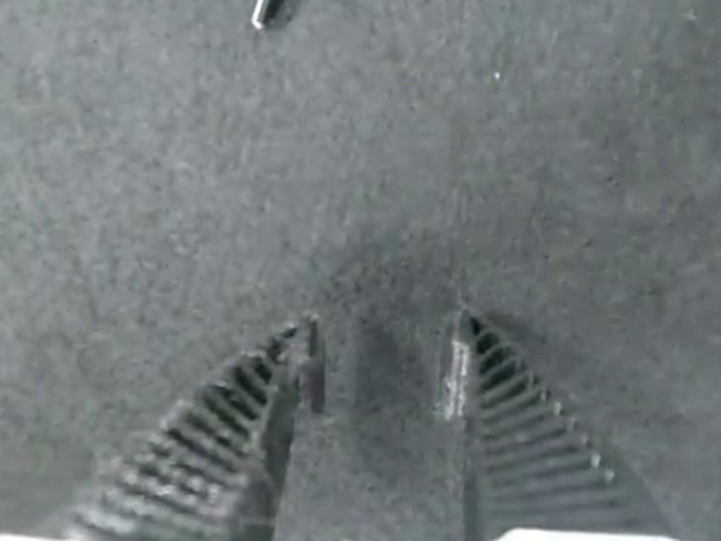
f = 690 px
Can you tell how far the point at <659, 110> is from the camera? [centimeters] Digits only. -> 12.5
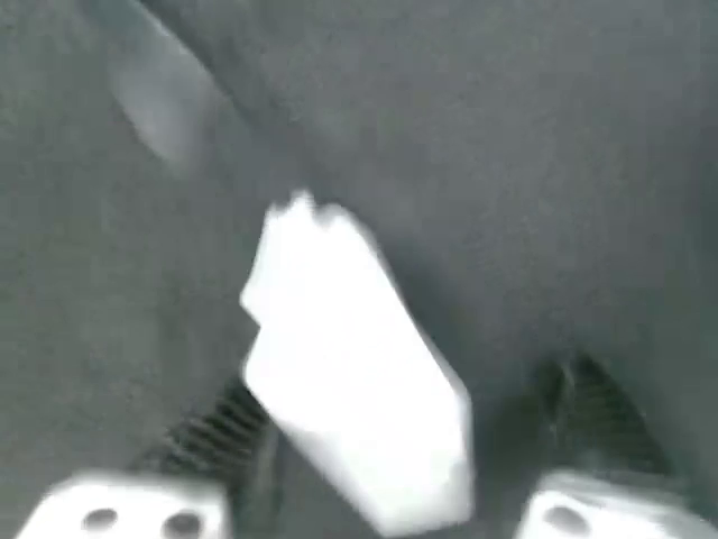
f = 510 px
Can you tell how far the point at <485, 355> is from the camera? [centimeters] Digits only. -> 12.4
